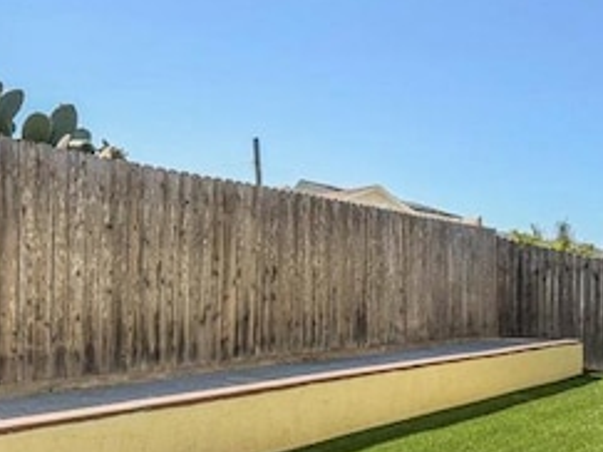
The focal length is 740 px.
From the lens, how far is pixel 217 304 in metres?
7.23

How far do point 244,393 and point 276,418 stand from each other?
1.35 ft

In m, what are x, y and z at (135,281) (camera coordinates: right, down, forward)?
(-1.43, 0.50, 6.48)

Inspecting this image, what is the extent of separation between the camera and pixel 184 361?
270 inches

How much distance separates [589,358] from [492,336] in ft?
5.52

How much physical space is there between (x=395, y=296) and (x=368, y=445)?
3.74 meters

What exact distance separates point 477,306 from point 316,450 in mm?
6047

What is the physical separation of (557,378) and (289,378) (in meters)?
5.33

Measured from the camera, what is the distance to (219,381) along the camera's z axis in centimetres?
644

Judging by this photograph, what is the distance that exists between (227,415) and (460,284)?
6.26m

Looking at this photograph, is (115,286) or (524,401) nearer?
(115,286)

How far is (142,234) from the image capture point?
259 inches

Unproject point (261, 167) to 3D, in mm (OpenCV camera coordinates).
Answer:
(-1101, -1603, 21454)

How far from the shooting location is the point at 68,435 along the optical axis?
439cm

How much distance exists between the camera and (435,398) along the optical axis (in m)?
7.62

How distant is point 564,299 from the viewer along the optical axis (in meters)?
12.0

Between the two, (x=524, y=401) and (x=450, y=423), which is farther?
(x=524, y=401)

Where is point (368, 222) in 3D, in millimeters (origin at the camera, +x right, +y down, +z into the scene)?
(847, -21, 9223)

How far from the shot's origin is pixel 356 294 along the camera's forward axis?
8.94 m

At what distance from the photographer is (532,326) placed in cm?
1215
